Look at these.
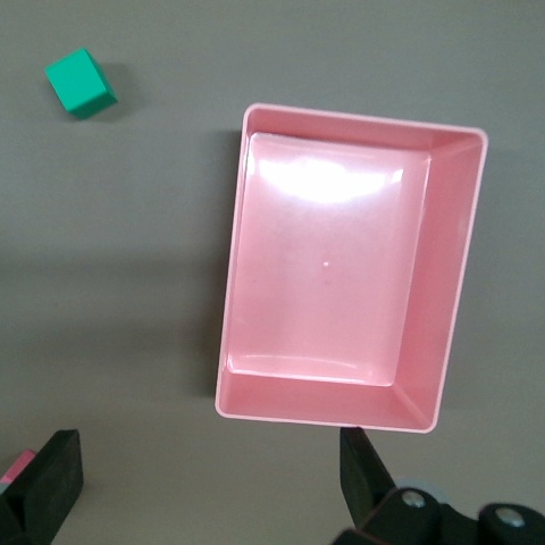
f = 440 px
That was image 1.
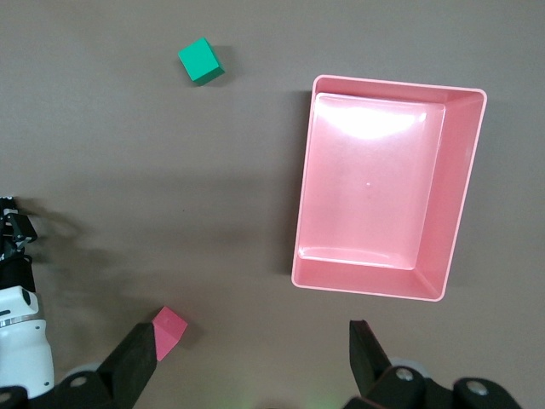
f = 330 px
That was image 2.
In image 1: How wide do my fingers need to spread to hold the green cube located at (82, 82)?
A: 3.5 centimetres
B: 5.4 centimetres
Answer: B
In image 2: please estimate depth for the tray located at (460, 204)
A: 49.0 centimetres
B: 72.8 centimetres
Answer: A
